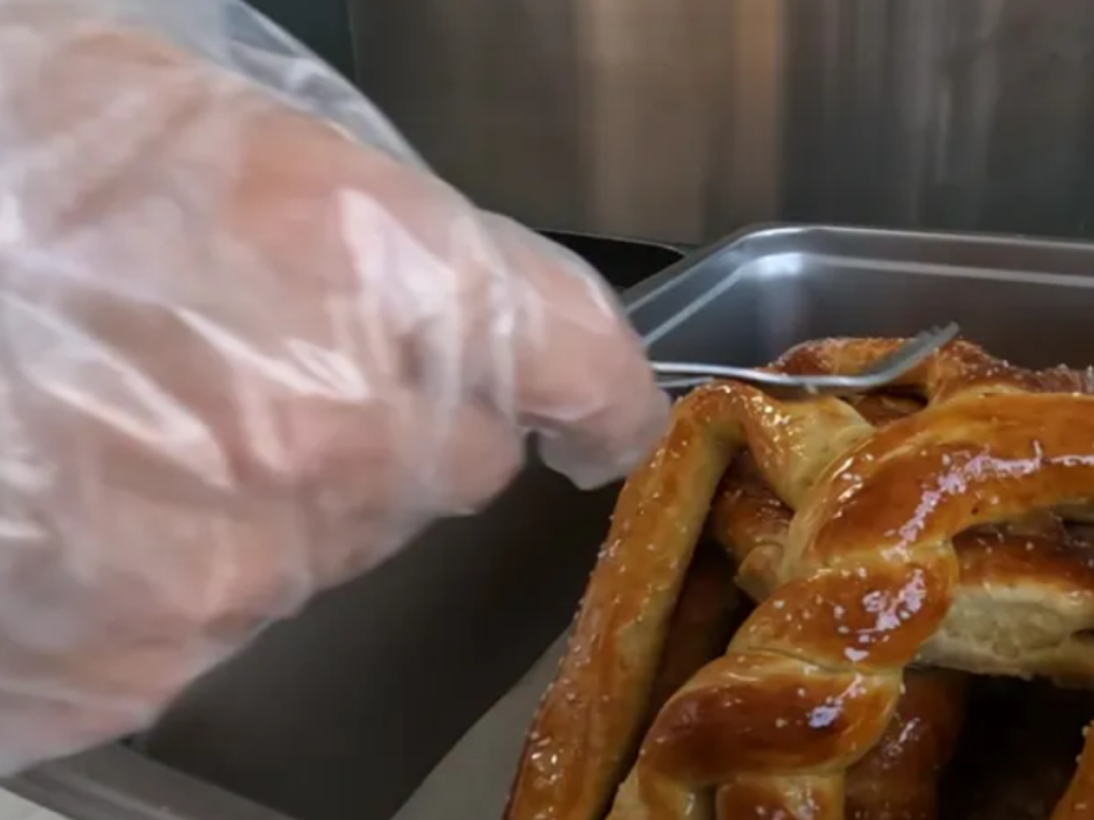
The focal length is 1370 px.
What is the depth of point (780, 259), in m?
0.406
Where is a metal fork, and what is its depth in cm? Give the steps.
Position in the image: (813, 383)
Opposite edges: (659, 383), (960, 329)
Apparent size = √((960 − 659)² + (383 − 329)²) = 306 px
True size ≈ 6.8 cm
Depth = focal length × true size ÷ apparent size = 1370 × 6.8 ÷ 306 = 30.4 cm
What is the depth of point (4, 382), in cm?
14.4
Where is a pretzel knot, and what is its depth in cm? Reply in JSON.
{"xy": [885, 616], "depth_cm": 21.7}
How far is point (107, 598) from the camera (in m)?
0.149
